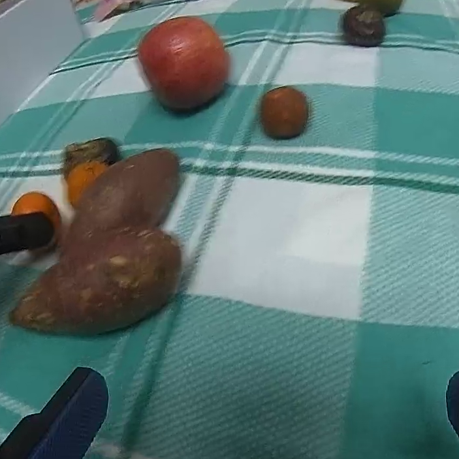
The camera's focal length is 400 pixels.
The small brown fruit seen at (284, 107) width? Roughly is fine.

3 centimetres

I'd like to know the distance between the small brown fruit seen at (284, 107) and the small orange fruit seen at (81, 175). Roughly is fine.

12 centimetres

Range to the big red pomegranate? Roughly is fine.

23 centimetres

